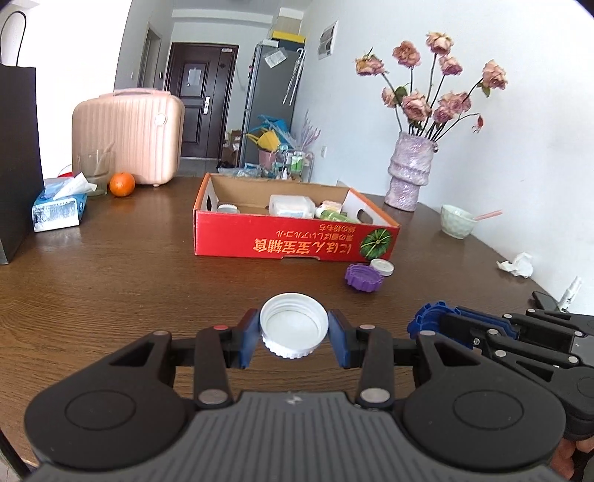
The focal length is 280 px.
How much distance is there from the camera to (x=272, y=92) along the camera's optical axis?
2.759 m

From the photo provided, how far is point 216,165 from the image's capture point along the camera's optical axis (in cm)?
411.1

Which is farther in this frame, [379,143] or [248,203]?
[379,143]

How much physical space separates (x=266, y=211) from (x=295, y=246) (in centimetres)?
19.8

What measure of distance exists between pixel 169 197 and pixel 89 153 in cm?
24.7

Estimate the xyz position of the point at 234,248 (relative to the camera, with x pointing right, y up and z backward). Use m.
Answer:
(-0.086, -0.001, -0.385)

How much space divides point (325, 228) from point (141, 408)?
365 millimetres

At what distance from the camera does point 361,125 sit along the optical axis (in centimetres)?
149.6

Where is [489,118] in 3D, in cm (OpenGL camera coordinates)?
(60.5, 40.4, -63.3)

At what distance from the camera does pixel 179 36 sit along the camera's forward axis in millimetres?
3300

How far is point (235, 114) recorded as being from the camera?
424.9 cm

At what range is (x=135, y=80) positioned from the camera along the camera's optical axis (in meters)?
2.445

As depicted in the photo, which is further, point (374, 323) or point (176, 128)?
point (176, 128)

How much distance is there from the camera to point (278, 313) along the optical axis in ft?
0.496

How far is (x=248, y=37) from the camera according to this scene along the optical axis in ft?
11.801

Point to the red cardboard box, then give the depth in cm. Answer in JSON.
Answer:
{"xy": [297, 237], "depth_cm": 39.7}

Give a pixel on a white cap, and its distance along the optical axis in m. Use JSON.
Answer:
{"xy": [292, 328], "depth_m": 0.144}

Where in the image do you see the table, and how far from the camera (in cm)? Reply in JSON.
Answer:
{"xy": [111, 267], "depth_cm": 31.1}

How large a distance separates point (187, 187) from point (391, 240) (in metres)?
0.493

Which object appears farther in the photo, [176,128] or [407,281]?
[176,128]
